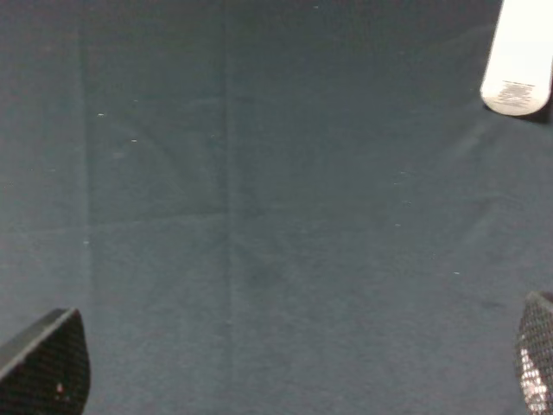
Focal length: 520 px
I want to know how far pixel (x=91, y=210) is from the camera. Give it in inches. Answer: About 15.4in.
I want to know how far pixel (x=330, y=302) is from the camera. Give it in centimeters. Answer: About 36.2cm.
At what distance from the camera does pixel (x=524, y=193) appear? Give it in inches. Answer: About 16.0in.
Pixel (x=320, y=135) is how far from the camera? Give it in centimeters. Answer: About 42.9cm.
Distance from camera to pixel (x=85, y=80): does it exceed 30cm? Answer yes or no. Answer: Yes.
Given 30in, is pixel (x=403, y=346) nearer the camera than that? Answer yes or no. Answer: Yes.
